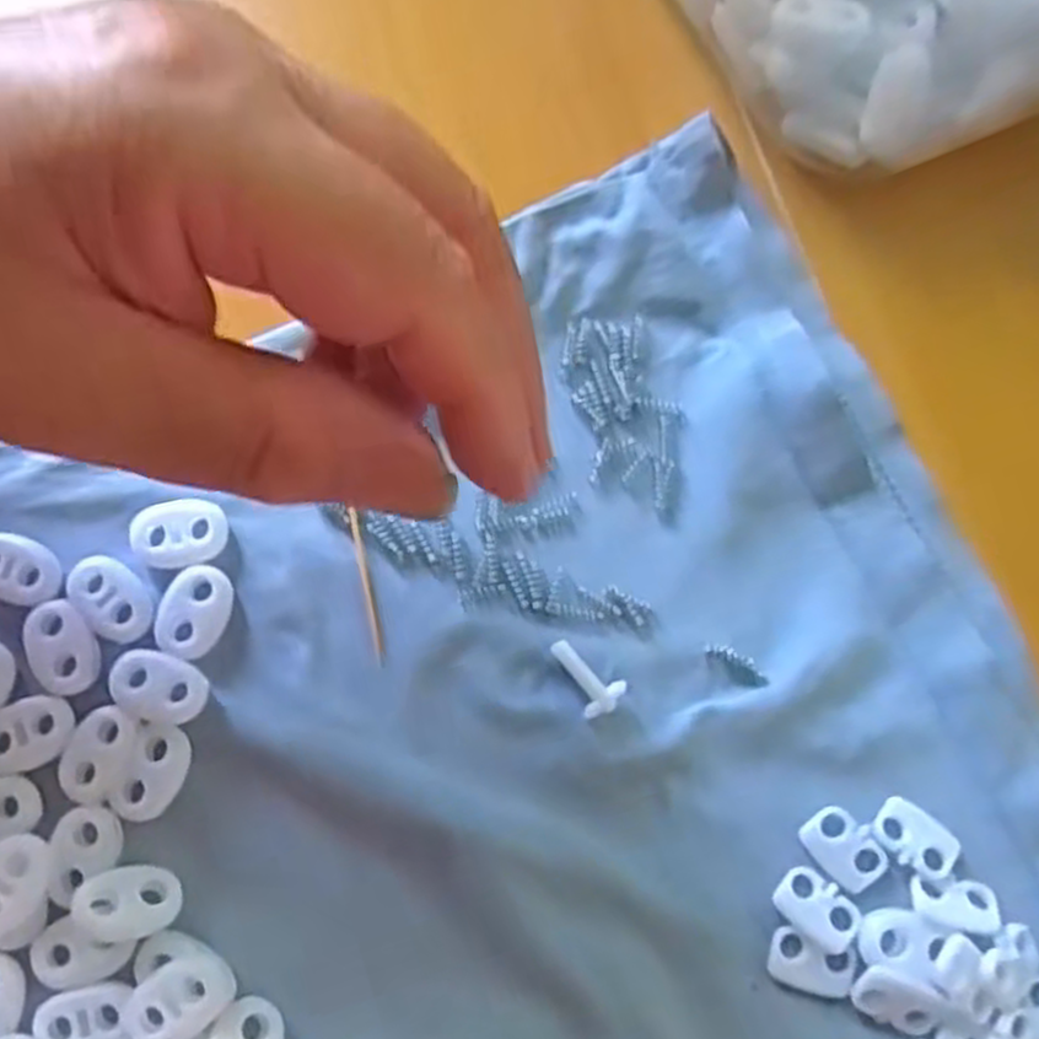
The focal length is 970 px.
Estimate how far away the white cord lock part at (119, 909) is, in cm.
20.8
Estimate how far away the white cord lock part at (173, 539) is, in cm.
22.6
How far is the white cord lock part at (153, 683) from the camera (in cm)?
21.7
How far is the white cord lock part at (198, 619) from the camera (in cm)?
22.1
